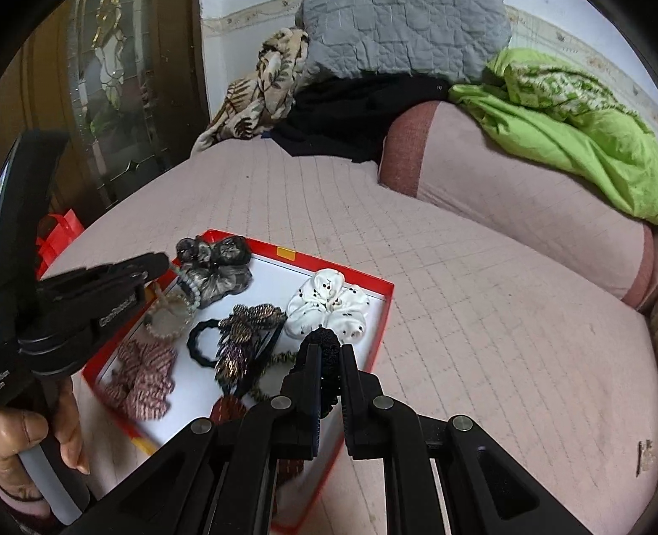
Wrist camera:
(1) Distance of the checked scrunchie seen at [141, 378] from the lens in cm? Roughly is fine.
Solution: 17 centimetres.
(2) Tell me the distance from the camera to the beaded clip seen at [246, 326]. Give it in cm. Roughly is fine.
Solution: 20 centimetres.
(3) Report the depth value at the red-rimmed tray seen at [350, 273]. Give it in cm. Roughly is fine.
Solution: 29 centimetres.
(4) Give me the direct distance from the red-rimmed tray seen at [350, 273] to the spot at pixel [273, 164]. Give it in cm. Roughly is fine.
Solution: 39 centimetres.
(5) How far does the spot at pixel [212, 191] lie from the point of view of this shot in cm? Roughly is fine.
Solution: 48 centimetres.
